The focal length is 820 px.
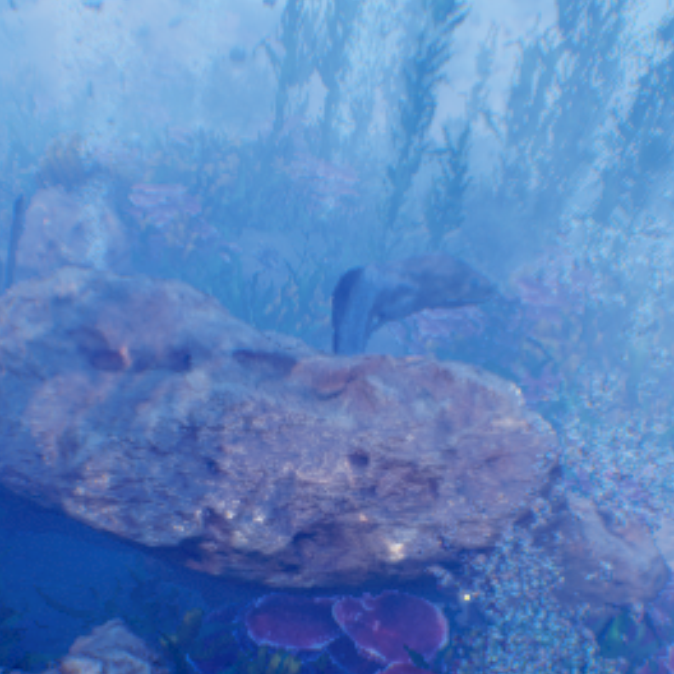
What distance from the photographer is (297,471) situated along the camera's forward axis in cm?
664

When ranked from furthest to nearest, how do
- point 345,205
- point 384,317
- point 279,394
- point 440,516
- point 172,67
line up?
1. point 172,67
2. point 345,205
3. point 384,317
4. point 279,394
5. point 440,516

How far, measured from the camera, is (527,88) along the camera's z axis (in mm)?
17438

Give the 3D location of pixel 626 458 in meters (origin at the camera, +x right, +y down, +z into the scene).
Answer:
(3.49, 1.53, 9.86)

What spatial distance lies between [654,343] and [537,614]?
6366 millimetres

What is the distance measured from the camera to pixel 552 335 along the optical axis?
42.7 ft

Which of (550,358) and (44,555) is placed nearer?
(44,555)

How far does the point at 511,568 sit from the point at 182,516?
293 cm

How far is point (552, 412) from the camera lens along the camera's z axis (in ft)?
38.0

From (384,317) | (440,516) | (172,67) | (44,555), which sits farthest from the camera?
(172,67)

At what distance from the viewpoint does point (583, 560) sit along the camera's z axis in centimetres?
718

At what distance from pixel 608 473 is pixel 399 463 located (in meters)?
4.35

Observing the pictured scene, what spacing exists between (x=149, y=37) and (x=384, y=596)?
20.3 metres

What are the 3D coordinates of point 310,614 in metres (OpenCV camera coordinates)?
(-0.23, 2.44, 6.80)

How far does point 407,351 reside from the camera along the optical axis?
1354cm

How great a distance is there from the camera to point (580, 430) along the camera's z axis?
11.1 meters

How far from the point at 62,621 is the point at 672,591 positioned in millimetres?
5969

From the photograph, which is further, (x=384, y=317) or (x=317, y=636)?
(x=384, y=317)

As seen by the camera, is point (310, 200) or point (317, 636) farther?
point (310, 200)

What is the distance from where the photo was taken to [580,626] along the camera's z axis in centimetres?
744

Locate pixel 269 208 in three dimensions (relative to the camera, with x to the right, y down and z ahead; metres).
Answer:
(-1.35, -2.35, 16.81)

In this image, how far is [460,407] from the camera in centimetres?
683

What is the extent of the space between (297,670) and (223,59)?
79.6 ft
